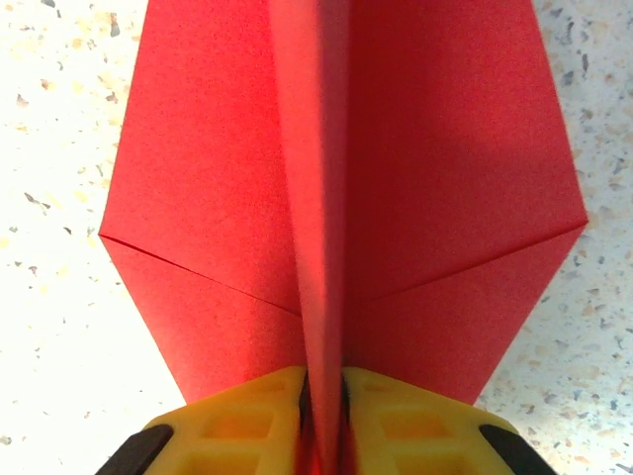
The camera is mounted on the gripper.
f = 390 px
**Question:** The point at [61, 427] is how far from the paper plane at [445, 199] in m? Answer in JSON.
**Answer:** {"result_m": 0.112}

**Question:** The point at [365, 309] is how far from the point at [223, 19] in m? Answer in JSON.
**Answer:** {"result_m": 0.067}

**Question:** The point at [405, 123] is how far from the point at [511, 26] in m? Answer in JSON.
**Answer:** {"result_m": 0.027}

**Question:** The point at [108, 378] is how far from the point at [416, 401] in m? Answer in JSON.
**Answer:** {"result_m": 0.076}

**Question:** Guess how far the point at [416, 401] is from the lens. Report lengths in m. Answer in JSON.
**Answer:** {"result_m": 0.071}

